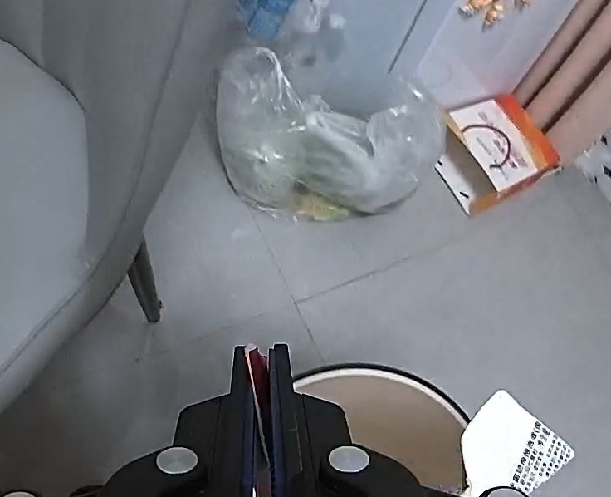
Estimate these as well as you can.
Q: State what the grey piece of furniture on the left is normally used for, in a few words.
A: Sitting on
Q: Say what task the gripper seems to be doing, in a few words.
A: Putting litter in a bin
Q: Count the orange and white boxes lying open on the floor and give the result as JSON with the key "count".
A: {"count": 1}
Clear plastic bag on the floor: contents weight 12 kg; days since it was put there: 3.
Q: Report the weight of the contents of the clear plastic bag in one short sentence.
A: The contents of the clear plastic bag weigh 12 kg.
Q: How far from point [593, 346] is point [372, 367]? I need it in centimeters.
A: 83.4 centimetres
